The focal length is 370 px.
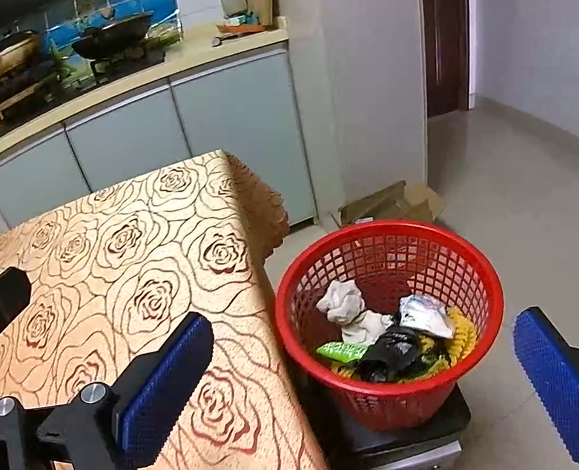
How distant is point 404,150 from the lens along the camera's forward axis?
1.124 metres

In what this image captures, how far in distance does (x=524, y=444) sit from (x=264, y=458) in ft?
2.671

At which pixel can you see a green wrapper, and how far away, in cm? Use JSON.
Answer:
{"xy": [341, 350], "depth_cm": 36.0}

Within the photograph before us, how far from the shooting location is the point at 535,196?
135.9 centimetres

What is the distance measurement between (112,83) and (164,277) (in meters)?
0.854

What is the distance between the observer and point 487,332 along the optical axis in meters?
0.265

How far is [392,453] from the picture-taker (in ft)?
1.338

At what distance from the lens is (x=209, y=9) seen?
1382 millimetres

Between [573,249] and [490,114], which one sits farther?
[490,114]

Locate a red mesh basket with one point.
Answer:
[389,238]

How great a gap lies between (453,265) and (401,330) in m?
0.098

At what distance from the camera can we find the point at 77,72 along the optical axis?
132.2cm

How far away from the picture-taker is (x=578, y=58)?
1.281 metres

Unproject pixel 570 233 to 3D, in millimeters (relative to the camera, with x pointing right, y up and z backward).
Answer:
(1073, -11, -1145)

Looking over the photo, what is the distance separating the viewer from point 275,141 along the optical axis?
1246 mm

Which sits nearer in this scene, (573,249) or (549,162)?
(573,249)

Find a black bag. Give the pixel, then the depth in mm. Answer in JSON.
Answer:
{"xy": [392, 347], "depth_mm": 315}

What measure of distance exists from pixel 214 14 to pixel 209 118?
2.160ft

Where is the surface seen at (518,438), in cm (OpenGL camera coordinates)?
(53.1, -52.2, -69.1)

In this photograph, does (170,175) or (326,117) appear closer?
(170,175)
